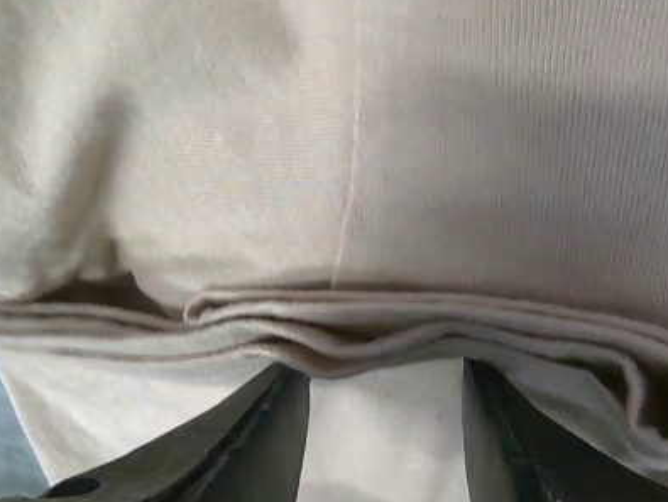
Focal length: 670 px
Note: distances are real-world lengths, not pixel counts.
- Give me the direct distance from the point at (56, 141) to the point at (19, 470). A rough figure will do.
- 24 cm
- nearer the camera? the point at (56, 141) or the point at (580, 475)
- the point at (580, 475)
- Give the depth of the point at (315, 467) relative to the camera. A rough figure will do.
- 19 cm
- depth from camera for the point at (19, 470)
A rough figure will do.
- 33 cm
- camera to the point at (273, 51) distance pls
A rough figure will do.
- 12 cm
